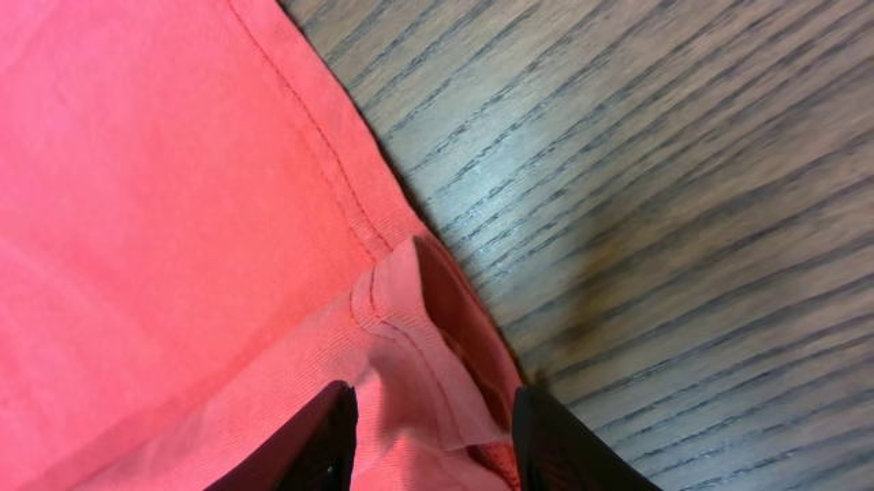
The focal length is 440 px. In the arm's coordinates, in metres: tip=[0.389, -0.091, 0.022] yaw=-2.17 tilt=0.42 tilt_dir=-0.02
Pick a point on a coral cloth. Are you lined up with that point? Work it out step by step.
Coral cloth: at (228, 273)
Where the gripper would land: (441, 390)
Error right in the image ≈ -0.076 m
Error up in the image ≈ 0.021 m
Image right, in the arm's axes = (cos(yaw), sin(yaw)) = (cos(-2.17), sin(-2.17)) = (-0.564, -0.826)
Image up, in the arm's axes = (-sin(yaw), cos(yaw)) = (0.826, -0.564)
Move = error right × image right + error up × image up = -0.076 × (-0.564, -0.826) + 0.021 × (0.826, -0.564) = (0.060, 0.051) m
Target = tip + move = (0.389, -0.091) + (0.060, 0.051) = (0.449, -0.040) m
Distance to move = √(0.060² + 0.051²) = 0.079 m
Lined up (within 0.02 m)? 0.079 ≥ 0.02, so no
